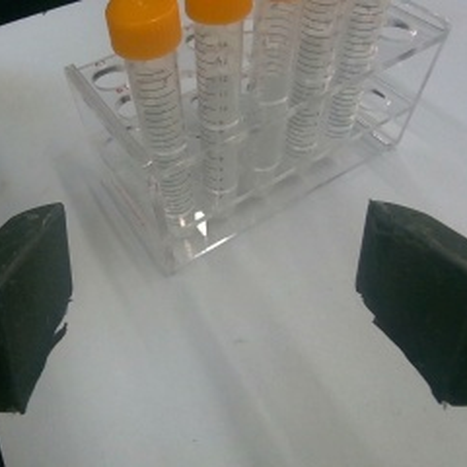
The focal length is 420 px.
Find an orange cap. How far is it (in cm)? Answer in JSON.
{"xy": [143, 20], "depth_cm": 11.3}
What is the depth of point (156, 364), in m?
0.18
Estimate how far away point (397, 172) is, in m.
0.23
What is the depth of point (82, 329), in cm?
19.2
